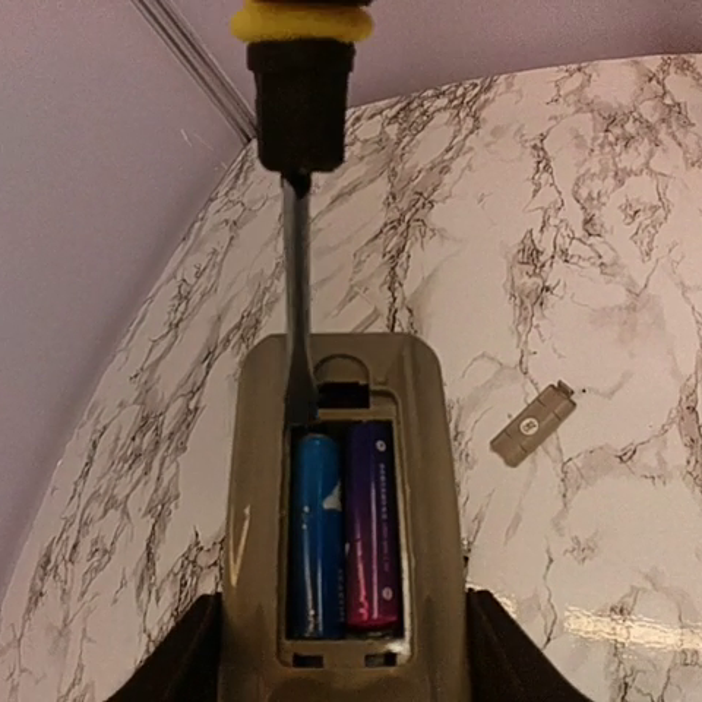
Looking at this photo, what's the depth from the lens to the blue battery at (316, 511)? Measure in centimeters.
9 centimeters
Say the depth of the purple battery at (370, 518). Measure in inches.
4 inches
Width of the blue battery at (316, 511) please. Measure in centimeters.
1 centimeter
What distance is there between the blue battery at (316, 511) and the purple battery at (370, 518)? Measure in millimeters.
11 millimeters
